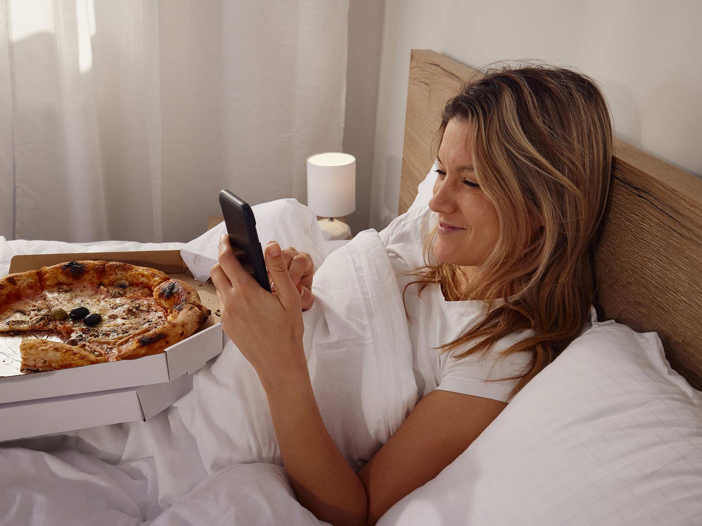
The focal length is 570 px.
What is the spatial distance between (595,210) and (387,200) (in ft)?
5.10

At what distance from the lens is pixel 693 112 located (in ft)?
2.69

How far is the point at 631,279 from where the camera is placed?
32.9 inches

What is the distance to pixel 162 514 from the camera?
773 mm

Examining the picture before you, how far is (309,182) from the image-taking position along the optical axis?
209 cm

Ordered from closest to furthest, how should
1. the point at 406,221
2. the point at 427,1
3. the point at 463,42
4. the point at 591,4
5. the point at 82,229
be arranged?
the point at 591,4
the point at 406,221
the point at 463,42
the point at 427,1
the point at 82,229

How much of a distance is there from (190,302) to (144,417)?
210 mm

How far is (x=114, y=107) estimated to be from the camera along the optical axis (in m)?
2.30

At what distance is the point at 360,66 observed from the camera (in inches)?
96.8

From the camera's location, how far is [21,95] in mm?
2078

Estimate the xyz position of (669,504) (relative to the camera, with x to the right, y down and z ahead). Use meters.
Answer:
(0.30, 0.23, 0.54)

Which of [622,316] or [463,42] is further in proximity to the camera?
[463,42]

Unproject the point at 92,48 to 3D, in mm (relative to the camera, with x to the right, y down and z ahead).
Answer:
(-998, -829, 2148)

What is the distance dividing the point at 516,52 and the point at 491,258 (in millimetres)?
618

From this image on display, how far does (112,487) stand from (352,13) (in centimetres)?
206

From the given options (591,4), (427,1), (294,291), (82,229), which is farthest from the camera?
(82,229)

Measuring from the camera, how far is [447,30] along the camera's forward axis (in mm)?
1710

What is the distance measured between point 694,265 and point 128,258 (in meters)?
1.01

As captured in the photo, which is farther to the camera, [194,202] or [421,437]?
[194,202]

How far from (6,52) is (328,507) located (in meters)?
2.04

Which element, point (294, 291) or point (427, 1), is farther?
point (427, 1)

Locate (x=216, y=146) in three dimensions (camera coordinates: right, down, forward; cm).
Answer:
(-58, -51, 243)

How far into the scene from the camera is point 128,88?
2.24 metres
